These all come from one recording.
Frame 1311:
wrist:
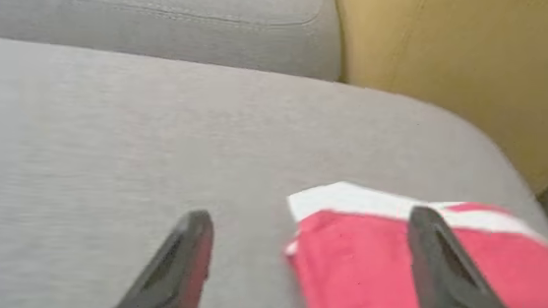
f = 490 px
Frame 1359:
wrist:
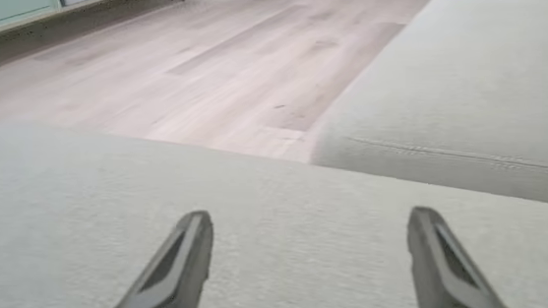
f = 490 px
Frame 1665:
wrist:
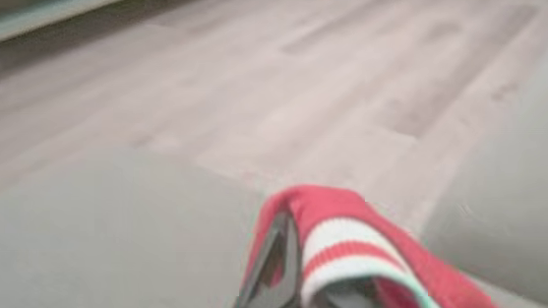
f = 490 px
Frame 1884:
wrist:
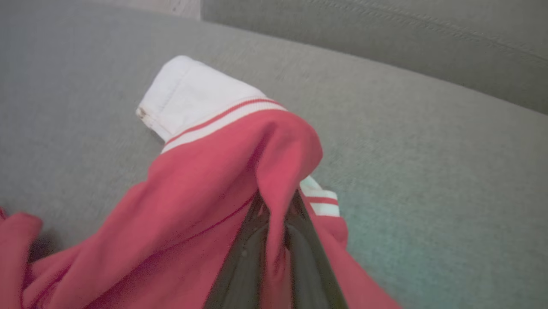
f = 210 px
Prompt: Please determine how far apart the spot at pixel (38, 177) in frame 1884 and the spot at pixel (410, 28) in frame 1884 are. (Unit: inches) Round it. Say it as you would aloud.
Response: fourteen inches

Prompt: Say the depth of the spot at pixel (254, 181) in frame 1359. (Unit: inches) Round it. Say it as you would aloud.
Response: seventeen inches

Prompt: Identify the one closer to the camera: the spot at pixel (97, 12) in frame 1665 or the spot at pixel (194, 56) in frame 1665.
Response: the spot at pixel (194, 56) in frame 1665

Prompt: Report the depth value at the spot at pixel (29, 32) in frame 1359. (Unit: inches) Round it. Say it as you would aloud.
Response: one hundred two inches

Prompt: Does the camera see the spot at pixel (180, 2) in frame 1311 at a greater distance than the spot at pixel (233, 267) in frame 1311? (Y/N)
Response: Y

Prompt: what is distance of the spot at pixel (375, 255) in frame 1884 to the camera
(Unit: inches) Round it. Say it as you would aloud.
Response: five inches

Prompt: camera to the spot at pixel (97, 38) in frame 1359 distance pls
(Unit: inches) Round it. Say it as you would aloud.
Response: ninety-five inches

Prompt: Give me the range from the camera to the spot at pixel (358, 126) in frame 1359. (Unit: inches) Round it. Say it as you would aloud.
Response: twenty-three inches

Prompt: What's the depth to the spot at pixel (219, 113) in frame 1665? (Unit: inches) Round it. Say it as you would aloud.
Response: fifty-eight inches

